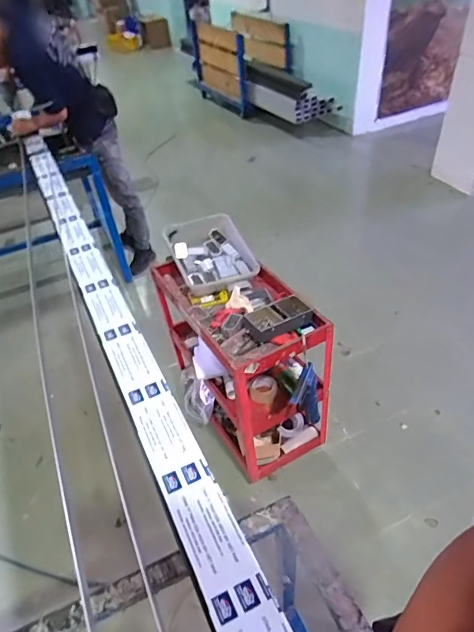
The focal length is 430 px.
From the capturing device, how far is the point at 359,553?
1.420 metres

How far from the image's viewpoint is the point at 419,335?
2.224m

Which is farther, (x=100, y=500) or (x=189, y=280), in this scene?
(x=100, y=500)

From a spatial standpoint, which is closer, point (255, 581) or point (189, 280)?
point (255, 581)

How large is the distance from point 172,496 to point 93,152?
6.850 feet

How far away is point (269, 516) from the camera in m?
0.771

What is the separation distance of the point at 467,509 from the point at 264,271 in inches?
44.83

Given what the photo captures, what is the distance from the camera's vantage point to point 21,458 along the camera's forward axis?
182.3 cm

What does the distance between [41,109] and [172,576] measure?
2231mm

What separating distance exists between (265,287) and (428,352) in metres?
1.054

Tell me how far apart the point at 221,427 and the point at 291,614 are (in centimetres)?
75.5

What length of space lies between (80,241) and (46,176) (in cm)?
57.6

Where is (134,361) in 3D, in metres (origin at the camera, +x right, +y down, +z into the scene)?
(-0.250, 0.121, 1.054)

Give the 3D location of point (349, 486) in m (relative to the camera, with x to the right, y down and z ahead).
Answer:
(0.434, 0.666, 1.579)

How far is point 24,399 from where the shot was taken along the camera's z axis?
6.960 feet

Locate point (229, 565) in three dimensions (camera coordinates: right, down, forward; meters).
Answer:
(-0.011, 0.416, 0.657)

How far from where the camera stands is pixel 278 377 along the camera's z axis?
5.216 feet

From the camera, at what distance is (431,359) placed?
2.090 m

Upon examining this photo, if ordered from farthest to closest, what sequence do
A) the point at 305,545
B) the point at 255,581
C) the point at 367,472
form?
1. the point at 367,472
2. the point at 305,545
3. the point at 255,581

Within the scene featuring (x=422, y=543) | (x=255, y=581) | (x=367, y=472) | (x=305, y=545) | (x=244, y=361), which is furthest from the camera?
(x=367, y=472)

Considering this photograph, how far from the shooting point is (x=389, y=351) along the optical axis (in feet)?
7.072

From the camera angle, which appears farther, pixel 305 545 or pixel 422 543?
pixel 422 543

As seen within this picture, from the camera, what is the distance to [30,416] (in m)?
2.037
